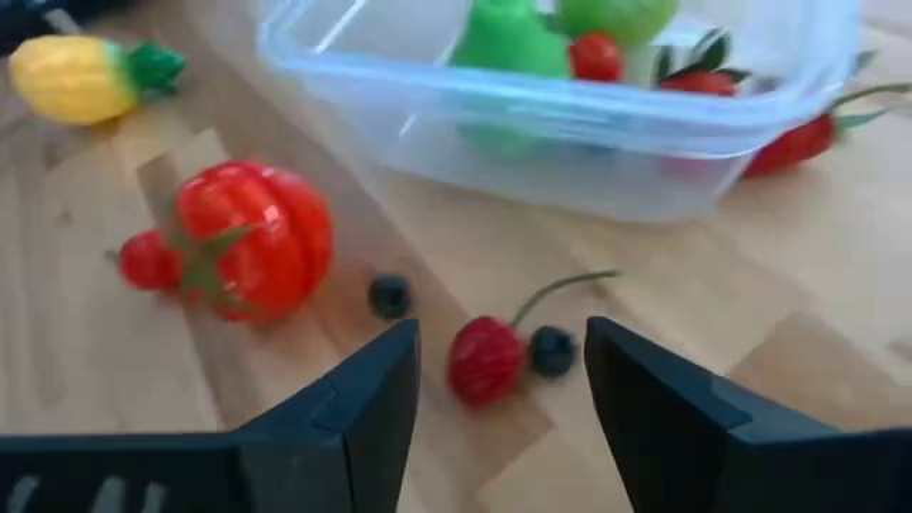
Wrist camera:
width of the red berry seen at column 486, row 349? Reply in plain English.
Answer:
The width of the red berry seen at column 486, row 349 is 2.2 cm.
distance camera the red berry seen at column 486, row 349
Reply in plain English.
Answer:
In this image, the depth of the red berry seen at column 486, row 349 is roughly 13.5 cm.
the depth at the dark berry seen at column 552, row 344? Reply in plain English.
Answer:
The estimated depth of the dark berry seen at column 552, row 344 from the camera is 14.1 cm.
